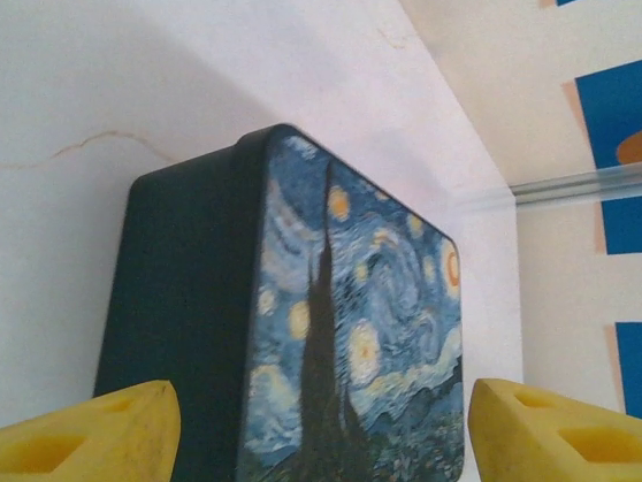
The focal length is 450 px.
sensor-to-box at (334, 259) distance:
168 millimetres
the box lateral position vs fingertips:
right 5 millimetres
